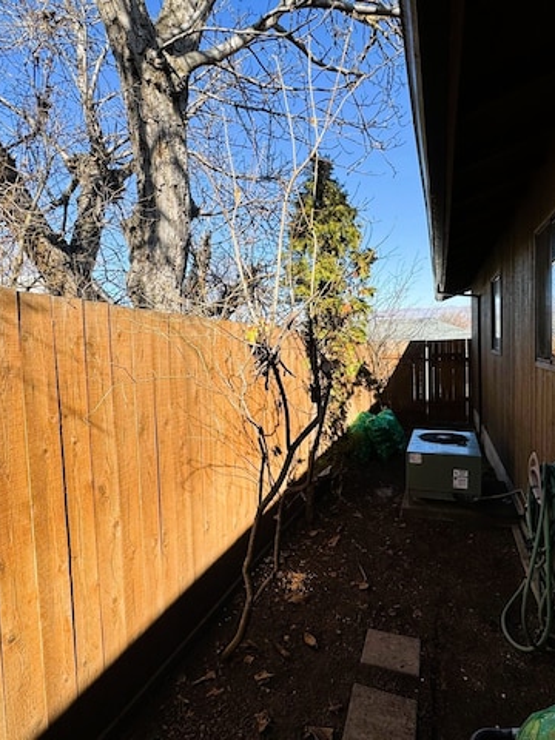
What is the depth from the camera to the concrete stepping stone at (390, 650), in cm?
253.9
